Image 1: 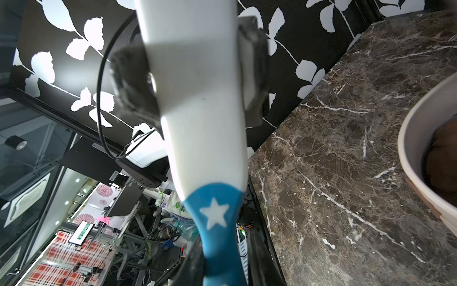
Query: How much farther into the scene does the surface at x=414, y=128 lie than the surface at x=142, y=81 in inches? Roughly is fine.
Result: 6 inches.
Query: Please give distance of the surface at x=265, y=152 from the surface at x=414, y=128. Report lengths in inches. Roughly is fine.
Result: 20 inches.
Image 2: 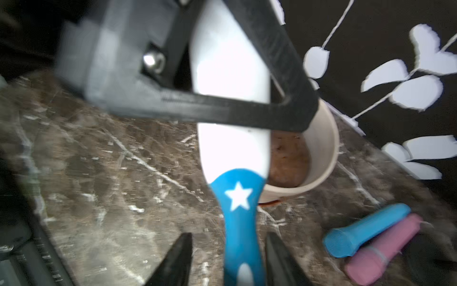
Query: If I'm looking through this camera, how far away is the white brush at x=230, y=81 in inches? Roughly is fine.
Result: 3 inches.
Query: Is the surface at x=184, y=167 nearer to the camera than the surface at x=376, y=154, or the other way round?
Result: The surface at x=184, y=167.
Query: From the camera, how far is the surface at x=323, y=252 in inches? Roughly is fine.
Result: 14 inches.
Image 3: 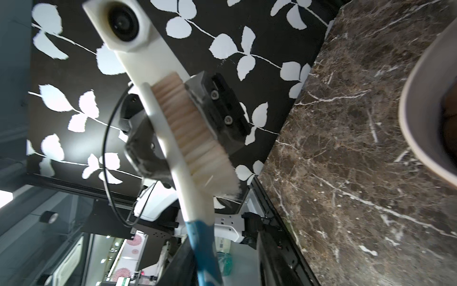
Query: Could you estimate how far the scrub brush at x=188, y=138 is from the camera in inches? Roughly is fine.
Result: 3 inches.
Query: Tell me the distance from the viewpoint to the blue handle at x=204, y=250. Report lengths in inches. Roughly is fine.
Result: 3 inches.
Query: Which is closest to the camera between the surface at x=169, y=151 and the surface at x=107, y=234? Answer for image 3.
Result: The surface at x=169, y=151.
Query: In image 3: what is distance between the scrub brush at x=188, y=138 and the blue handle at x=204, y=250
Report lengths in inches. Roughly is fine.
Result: 2 inches.
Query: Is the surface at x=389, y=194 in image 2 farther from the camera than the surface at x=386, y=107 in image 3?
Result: Yes.
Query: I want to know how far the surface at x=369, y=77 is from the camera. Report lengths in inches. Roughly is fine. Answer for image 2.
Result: 17 inches.
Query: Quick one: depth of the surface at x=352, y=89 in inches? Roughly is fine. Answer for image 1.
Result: 20 inches.
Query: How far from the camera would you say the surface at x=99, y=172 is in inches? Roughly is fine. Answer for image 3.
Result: 26 inches.
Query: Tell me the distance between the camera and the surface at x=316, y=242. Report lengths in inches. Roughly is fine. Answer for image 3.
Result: 16 inches.
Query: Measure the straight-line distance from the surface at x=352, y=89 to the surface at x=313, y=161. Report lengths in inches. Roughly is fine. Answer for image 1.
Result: 10 inches.
